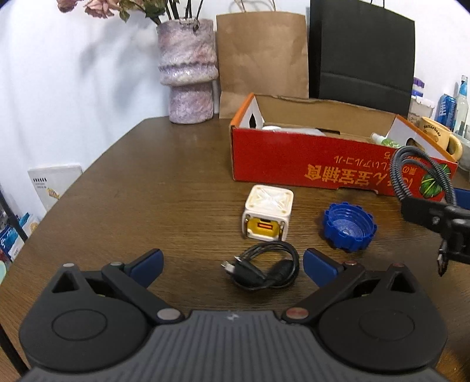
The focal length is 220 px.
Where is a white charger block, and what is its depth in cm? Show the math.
Pixel: (268, 204)
Opposite edges: (244, 209), (290, 217)
Size in pixels = √((290 − 244)² + (217 − 209)²) = 47 px
Physical size ≈ 3.8 cm
Distance = focal length × physical size / size in pixels = 220 × 3.8 / 47 = 17.8 cm
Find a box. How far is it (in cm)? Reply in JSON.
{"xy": [343, 158], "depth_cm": 22.4}
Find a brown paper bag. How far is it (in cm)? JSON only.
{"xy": [261, 47], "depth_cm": 39.9}
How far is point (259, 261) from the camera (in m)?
0.18
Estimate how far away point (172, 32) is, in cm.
33.5
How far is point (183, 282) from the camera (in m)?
0.16
